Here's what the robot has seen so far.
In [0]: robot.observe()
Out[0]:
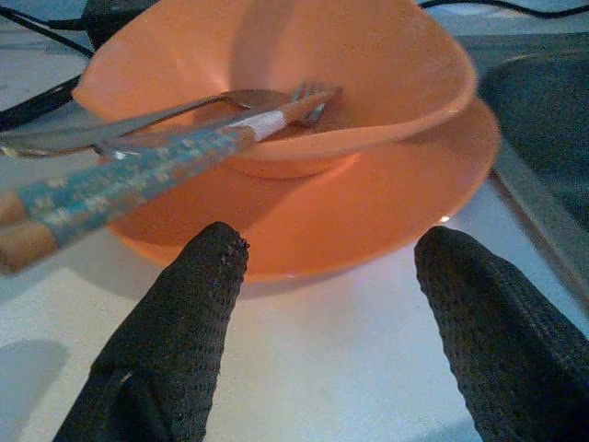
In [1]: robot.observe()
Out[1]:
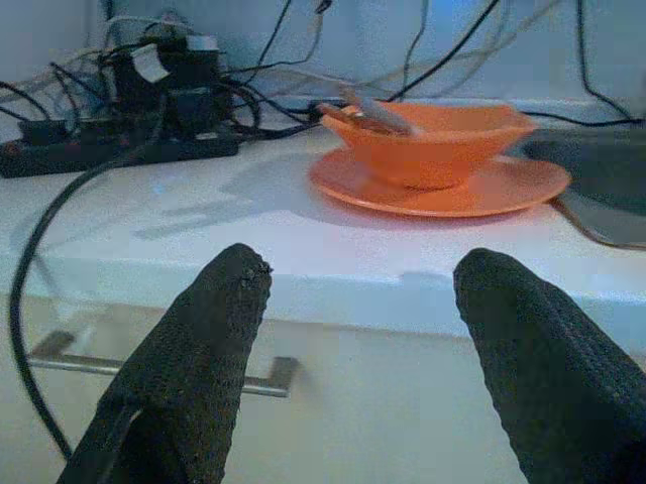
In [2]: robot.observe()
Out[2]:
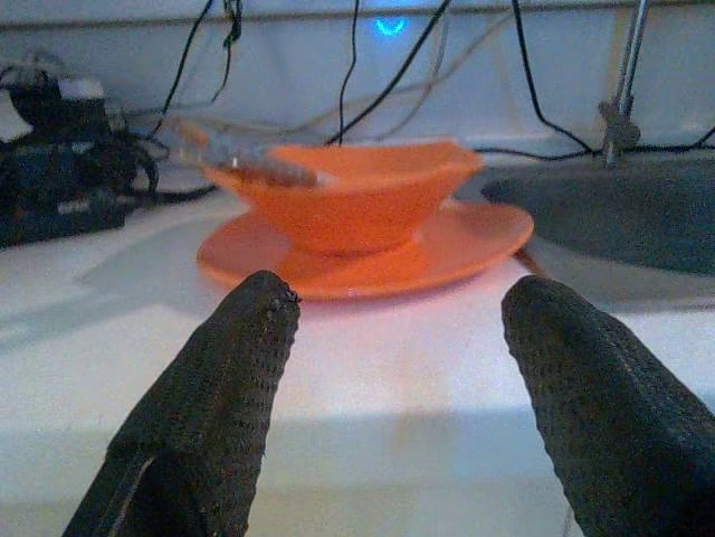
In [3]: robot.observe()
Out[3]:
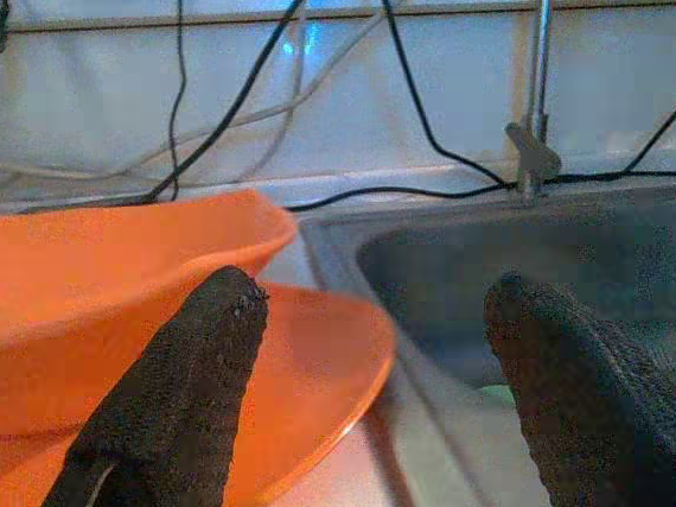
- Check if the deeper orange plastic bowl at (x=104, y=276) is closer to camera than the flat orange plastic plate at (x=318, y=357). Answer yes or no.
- No.
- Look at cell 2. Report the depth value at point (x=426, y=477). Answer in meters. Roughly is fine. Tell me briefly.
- Estimated at 0.19 m.
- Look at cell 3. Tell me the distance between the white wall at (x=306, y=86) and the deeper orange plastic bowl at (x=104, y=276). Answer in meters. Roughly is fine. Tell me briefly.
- Roughly 0.33 m.
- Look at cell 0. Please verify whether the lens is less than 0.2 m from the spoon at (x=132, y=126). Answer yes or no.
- Yes.
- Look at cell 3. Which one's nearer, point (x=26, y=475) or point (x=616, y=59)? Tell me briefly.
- Point (x=26, y=475) sits closer.
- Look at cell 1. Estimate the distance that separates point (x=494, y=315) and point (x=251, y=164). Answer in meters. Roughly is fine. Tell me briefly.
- Approximately 0.43 m.
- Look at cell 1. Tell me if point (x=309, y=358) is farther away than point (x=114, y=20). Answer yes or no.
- No.
